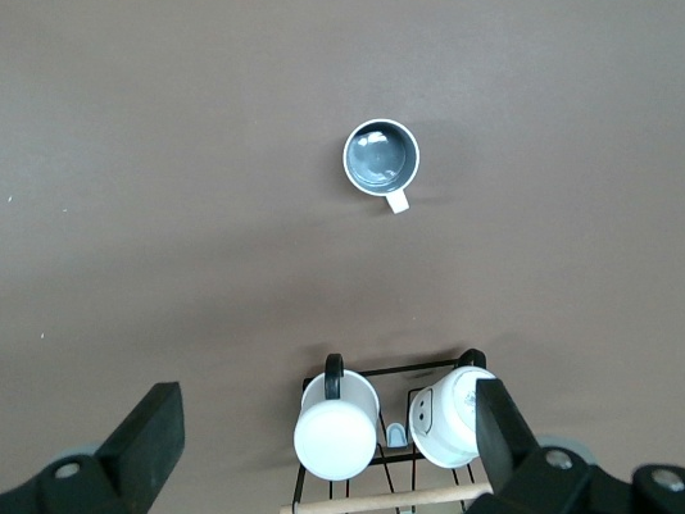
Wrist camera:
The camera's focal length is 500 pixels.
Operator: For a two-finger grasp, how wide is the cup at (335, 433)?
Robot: 78 mm
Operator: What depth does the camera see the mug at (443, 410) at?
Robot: 507 mm
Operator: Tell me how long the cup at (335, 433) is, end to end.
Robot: 119 mm
